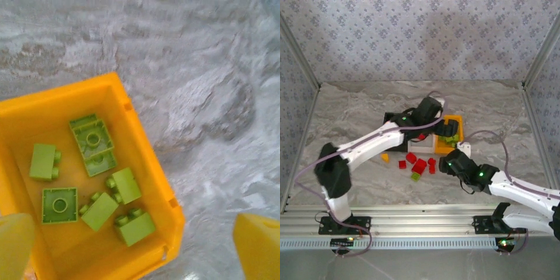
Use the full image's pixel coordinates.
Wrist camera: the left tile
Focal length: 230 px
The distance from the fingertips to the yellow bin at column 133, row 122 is 11 cm.
